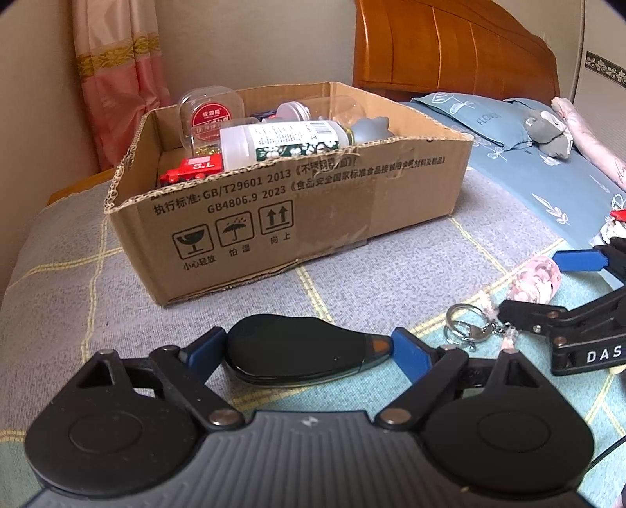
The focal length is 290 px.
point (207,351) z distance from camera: 116 mm
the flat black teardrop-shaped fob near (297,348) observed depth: 136 mm
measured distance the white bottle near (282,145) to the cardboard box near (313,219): 50 mm
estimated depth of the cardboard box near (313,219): 173 mm
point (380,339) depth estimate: 138 mm
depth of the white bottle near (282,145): 169 mm
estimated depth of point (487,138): 746 mm
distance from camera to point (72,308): 161 mm
